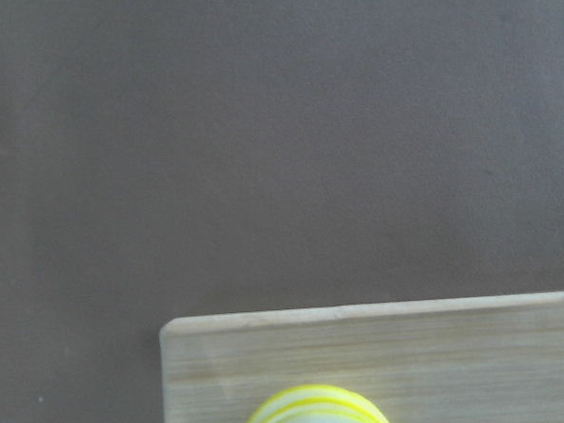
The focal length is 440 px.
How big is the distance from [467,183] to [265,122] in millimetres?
85

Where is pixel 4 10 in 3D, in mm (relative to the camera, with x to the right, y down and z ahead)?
(-119, -86, 189)

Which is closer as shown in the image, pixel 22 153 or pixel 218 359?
pixel 218 359

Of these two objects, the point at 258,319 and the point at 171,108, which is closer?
the point at 258,319

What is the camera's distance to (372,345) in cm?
15.5

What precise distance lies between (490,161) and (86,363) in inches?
7.13

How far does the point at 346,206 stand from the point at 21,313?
13.9 cm

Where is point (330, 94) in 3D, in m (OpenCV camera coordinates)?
(0.020, -0.048, 0.181)

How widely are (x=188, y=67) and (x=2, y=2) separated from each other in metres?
0.087

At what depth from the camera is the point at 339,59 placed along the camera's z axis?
0.181 m

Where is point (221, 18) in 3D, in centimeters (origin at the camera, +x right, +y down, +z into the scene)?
(-2.5, -8.1, 18.4)

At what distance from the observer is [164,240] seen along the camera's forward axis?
17.9 cm

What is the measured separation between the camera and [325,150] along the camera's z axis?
0.179 m

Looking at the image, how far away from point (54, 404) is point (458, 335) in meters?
0.158

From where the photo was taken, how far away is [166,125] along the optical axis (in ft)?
0.599

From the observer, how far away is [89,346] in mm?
178

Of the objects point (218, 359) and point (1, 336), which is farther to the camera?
point (1, 336)

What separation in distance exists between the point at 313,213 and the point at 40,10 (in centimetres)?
14.5

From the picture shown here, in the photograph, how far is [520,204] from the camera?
17.4cm

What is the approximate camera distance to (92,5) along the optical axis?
187mm

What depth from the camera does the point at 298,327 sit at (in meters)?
0.157
